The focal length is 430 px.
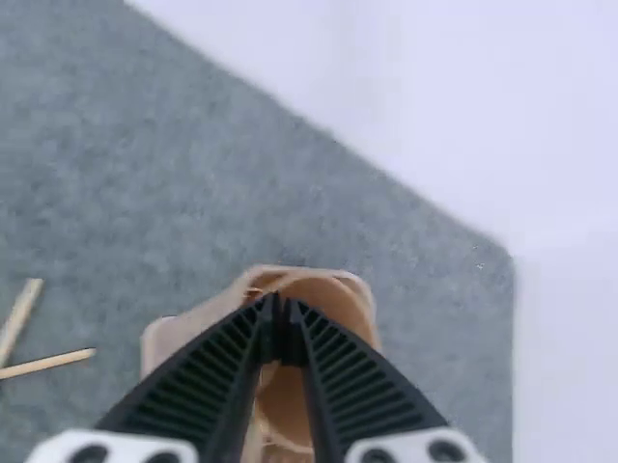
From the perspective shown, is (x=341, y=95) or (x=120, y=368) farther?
(x=341, y=95)

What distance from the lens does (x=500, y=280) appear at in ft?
1.842

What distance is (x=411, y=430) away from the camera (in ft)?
0.269

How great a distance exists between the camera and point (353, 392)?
93 mm

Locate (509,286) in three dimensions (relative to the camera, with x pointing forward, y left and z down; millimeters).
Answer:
(568, -248, 72)

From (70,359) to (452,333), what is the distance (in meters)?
0.369

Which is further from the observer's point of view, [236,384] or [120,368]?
[120,368]

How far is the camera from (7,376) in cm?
25.3

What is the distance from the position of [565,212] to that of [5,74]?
56.4 cm

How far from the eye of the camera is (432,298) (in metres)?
0.479

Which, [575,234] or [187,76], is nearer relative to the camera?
[187,76]

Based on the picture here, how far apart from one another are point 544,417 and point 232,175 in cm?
43.5

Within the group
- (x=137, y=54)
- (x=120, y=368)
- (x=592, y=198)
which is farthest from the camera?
(x=592, y=198)

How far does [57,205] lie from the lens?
298 millimetres

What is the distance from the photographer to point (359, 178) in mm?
470

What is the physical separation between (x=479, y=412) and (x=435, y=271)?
0.511 feet

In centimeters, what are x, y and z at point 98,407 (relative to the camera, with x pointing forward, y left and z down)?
(27.7, 14.0, 11.1)

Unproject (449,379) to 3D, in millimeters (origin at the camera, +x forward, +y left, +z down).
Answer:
(457, -137, 155)

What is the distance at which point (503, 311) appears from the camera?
21.48 inches

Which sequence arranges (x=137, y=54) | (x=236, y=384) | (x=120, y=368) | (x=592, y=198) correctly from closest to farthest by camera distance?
(x=236, y=384)
(x=120, y=368)
(x=137, y=54)
(x=592, y=198)

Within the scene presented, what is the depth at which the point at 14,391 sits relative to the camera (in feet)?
0.838

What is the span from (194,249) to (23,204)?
4.56 inches

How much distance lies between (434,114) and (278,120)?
0.157m
